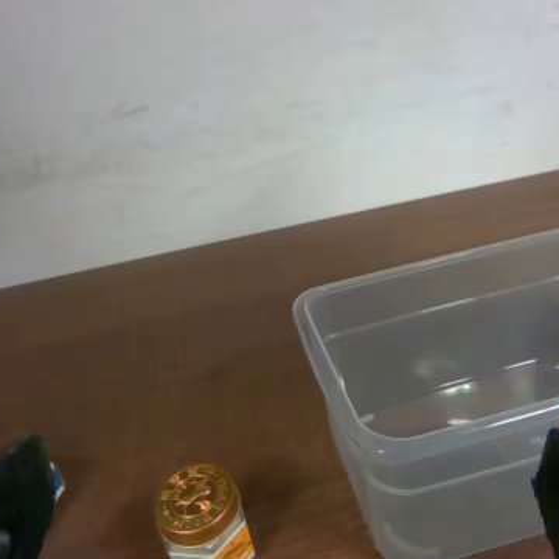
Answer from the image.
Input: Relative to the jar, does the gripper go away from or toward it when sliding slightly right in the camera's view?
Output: away from
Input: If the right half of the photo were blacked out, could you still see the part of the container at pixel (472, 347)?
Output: no
